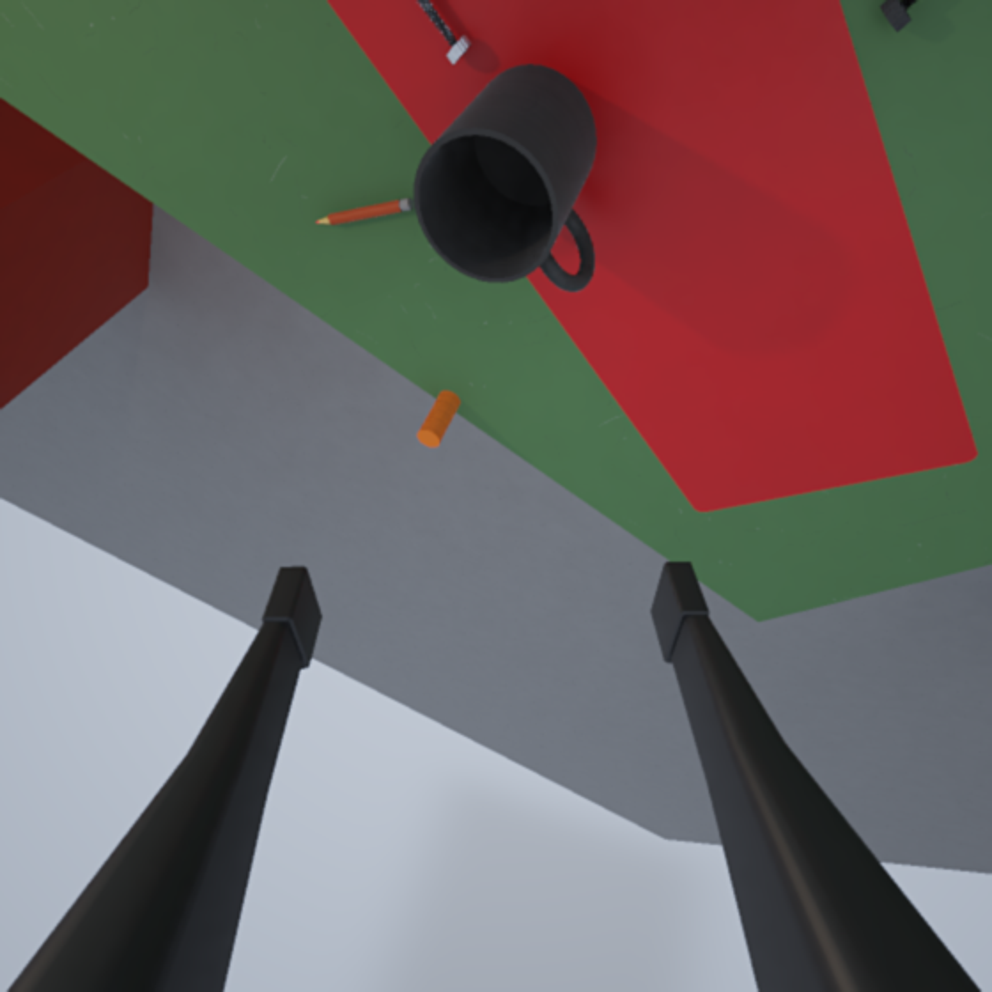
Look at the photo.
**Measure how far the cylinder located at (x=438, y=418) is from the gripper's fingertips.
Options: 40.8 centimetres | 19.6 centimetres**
40.8 centimetres

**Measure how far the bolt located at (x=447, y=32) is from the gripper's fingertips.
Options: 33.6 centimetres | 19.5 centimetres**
33.6 centimetres

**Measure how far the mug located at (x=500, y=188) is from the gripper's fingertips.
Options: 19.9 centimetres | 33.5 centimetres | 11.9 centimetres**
33.5 centimetres

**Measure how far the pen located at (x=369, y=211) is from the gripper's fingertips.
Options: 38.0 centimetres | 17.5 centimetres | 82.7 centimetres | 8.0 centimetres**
38.0 centimetres

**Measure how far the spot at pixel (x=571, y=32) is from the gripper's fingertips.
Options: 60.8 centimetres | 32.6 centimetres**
32.6 centimetres

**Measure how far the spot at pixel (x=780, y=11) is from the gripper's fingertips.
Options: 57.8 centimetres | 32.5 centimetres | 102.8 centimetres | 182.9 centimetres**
32.5 centimetres

